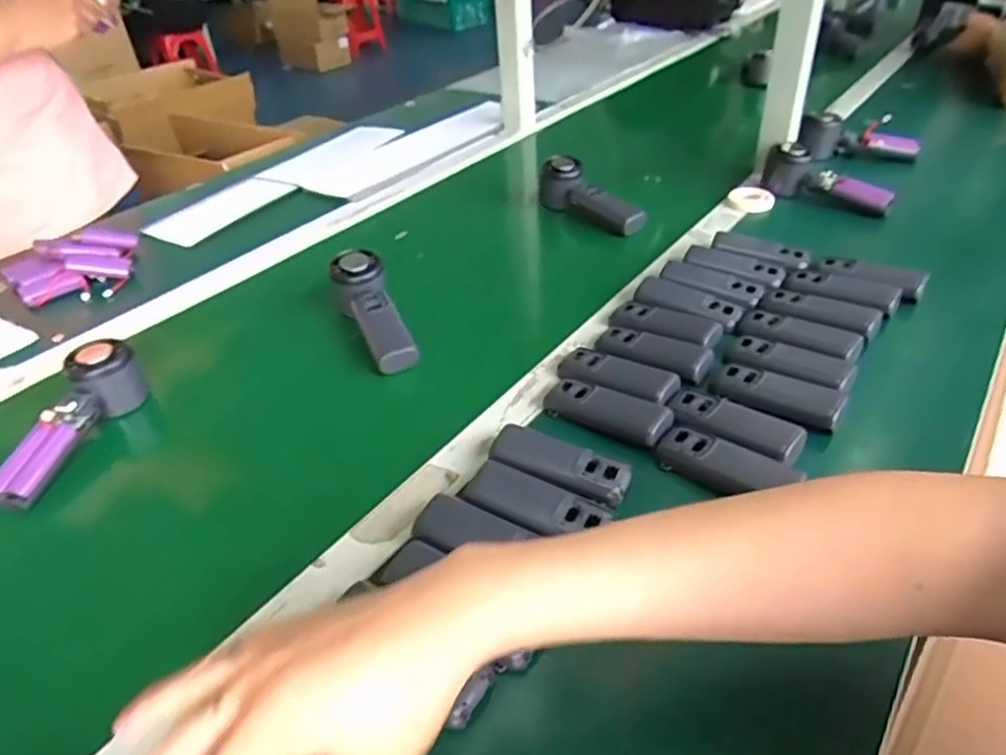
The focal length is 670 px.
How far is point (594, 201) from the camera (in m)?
0.849
